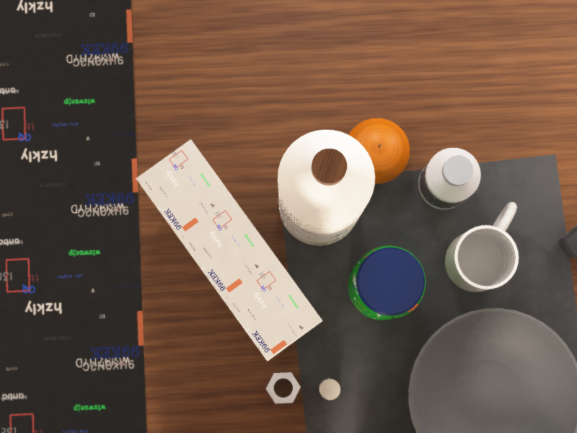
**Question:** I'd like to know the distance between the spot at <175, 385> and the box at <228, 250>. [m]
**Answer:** About 0.31 m apart.

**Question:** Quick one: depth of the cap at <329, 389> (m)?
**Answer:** It's roughly 1.31 m from the lens.

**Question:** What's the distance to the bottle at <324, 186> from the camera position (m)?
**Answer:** The depth is 1.06 m.

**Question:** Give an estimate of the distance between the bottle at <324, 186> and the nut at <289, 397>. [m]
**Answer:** Just about 0.33 m.

